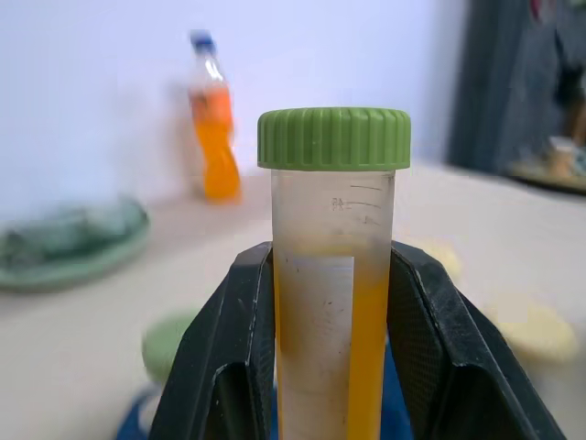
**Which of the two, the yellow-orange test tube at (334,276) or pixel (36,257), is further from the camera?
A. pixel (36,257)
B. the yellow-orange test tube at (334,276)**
A. pixel (36,257)

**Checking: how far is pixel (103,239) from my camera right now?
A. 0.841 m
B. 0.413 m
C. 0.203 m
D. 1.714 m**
B. 0.413 m

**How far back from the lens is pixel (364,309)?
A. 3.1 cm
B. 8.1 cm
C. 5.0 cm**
B. 8.1 cm

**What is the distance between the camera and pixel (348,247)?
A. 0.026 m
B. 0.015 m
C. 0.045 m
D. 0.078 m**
D. 0.078 m

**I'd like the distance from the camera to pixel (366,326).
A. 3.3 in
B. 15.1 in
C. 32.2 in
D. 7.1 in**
A. 3.3 in

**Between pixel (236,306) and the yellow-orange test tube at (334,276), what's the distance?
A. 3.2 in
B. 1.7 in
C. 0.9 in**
C. 0.9 in

